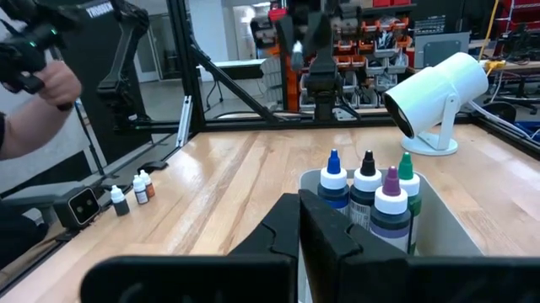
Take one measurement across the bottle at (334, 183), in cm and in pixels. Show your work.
Real span: about 2.7 cm
Opposite edges: (320, 183), (346, 183)
Span in pixels = 346 - 320 = 26 px
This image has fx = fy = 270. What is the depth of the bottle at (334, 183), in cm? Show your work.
Depth = focal length * real span / span in pixels = 270 * 2.7 / 26 = 28.0 cm
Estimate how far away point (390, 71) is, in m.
2.07
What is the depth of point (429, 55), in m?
2.00
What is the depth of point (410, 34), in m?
2.06
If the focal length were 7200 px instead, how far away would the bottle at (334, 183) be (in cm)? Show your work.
Depth = focal length * real span / span in pixels = 7200 * 2.7 / 26 = 747.7 cm
